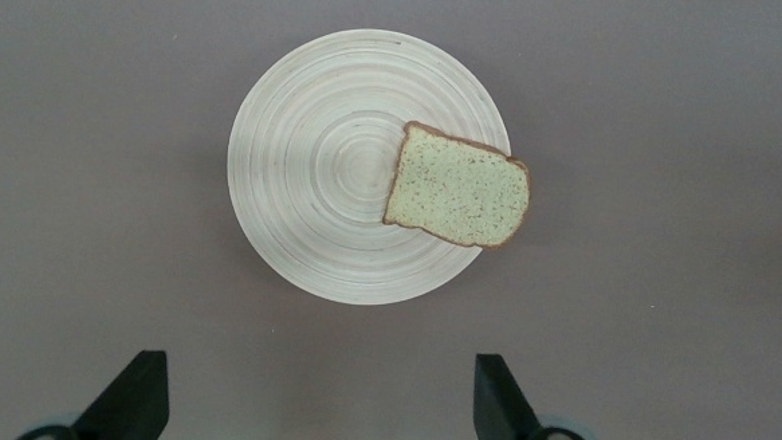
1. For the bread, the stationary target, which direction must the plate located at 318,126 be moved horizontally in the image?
Right
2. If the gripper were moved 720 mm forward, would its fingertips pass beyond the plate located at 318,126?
Yes
